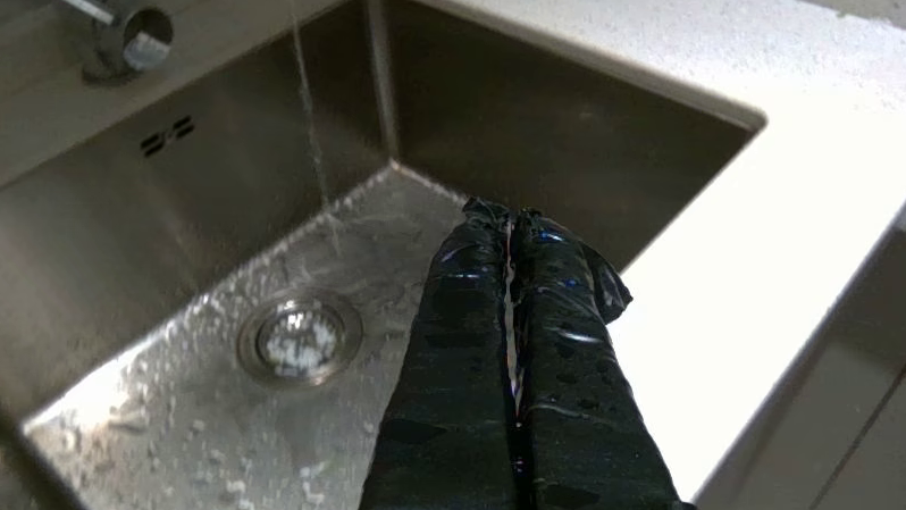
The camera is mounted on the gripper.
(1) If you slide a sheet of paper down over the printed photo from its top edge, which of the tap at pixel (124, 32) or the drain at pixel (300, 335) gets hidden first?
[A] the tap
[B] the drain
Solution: A
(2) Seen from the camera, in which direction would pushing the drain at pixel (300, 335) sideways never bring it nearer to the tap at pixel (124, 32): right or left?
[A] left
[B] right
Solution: B
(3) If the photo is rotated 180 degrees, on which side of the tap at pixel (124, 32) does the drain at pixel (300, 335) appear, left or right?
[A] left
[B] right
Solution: A
